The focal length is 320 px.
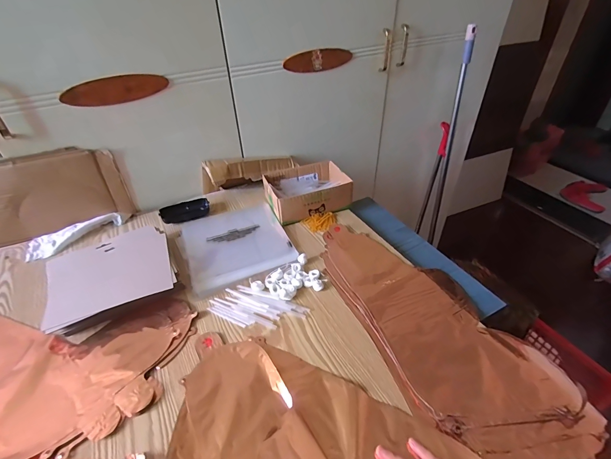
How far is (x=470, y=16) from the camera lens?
1.023 metres

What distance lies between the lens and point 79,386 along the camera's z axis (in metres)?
0.444

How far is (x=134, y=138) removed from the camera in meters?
0.703

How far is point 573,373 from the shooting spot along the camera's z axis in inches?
29.47

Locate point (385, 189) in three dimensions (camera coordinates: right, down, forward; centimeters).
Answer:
(31.2, -15.5, 124.4)

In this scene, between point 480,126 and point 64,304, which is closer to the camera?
point 64,304

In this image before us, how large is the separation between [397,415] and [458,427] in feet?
0.241

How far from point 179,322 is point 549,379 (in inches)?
21.89

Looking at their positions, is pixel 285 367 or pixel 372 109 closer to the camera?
pixel 285 367

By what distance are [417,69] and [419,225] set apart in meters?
0.597

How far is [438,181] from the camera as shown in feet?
3.924

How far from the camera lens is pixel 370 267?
61.0cm

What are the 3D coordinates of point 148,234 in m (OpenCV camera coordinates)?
(-0.320, 0.010, 0.648)

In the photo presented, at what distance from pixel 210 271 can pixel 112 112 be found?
0.393 meters

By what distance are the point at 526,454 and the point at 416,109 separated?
0.971 meters

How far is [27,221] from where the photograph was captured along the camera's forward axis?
68.9 centimetres

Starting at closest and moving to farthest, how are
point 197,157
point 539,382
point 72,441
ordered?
point 72,441 < point 539,382 < point 197,157

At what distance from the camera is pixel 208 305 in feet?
1.803

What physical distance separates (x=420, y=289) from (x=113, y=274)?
54.9 centimetres

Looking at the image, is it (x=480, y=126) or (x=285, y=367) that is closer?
(x=285, y=367)

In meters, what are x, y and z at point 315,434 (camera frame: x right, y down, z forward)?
(0.012, 0.252, 0.392)

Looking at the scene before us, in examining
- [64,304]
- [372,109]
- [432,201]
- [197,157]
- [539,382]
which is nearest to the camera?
[539,382]

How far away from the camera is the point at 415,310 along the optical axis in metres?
0.526
